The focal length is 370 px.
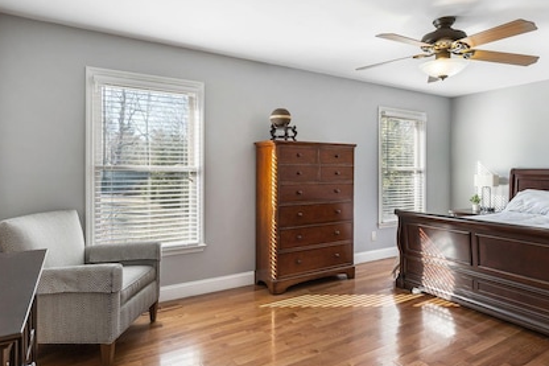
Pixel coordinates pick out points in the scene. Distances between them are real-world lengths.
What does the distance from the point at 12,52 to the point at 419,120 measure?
489cm

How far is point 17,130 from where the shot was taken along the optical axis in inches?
120

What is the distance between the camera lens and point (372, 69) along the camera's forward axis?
4.26 m

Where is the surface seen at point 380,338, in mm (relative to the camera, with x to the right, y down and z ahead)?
(804, 1161, 2772)

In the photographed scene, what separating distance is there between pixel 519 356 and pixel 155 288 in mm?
2704

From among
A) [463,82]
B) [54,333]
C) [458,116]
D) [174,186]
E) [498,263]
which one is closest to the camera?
[54,333]

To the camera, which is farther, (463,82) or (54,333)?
(463,82)

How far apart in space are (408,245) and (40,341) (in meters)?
3.25

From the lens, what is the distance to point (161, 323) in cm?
316

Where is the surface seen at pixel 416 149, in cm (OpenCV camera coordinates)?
(217, -51, 551)

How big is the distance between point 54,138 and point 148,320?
170 cm

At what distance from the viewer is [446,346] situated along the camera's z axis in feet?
8.60

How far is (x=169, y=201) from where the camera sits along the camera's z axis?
144 inches

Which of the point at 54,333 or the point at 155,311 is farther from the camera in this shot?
the point at 155,311

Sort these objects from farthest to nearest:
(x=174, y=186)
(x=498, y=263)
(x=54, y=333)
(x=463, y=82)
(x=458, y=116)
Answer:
(x=458, y=116) > (x=463, y=82) > (x=174, y=186) > (x=498, y=263) > (x=54, y=333)

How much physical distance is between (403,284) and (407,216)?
73cm

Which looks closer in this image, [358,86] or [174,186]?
[174,186]

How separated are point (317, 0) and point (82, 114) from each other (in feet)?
7.10

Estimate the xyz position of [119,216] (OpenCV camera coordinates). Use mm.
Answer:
(-1382, 289, 3454)

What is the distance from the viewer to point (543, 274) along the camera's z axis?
8.96 feet

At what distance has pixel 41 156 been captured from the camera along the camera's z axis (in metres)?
3.14

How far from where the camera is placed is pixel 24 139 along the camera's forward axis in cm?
308

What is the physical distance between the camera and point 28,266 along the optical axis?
148cm
